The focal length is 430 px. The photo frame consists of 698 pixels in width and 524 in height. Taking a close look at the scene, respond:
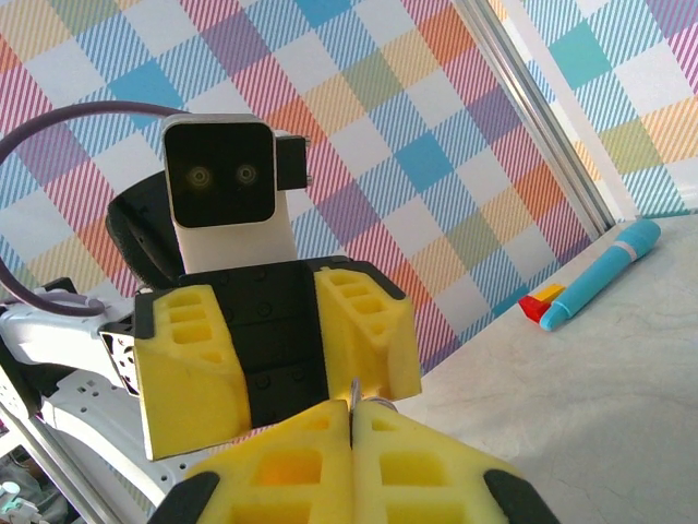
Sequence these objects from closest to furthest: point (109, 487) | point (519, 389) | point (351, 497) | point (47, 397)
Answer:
1. point (351, 497)
2. point (47, 397)
3. point (519, 389)
4. point (109, 487)

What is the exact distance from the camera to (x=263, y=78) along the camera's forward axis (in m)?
0.741

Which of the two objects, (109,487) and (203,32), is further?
(203,32)

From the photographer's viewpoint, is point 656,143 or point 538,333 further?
point 656,143

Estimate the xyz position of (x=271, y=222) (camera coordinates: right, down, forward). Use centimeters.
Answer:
(-3.2, -1.8, 19.0)

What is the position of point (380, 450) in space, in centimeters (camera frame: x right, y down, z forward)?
(0.6, 3.1, 7.0)

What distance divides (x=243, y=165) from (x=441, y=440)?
0.450 feet

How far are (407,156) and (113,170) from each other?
50.5 cm

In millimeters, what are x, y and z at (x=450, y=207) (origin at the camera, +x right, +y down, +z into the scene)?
(201, -104, 806)

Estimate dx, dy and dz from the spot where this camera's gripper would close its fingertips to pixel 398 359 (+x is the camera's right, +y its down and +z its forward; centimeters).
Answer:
(1.4, -0.7, 3.1)

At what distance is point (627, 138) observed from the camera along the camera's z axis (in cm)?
71.3

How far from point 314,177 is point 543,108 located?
1.516ft

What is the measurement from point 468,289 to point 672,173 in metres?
0.374

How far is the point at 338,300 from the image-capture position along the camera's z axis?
14.5 cm

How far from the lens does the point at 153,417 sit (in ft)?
0.373

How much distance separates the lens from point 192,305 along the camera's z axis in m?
0.144

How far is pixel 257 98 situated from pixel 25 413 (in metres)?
0.563

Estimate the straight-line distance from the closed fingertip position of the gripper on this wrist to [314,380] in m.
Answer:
0.095

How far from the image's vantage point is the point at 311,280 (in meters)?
0.176

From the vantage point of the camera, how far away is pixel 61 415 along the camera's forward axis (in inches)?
16.43

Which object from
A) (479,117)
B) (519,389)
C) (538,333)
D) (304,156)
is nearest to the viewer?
(304,156)

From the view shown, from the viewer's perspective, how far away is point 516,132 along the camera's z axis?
2.736 ft

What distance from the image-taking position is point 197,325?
0.128 metres

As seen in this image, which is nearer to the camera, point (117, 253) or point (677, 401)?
point (677, 401)

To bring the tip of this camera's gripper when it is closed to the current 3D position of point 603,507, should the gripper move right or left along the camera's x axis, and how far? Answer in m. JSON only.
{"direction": "right", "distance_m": 0.202}

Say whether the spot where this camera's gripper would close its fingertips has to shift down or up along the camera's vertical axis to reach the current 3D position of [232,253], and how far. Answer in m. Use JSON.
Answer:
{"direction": "up", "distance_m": 0.039}

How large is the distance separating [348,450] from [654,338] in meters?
0.519
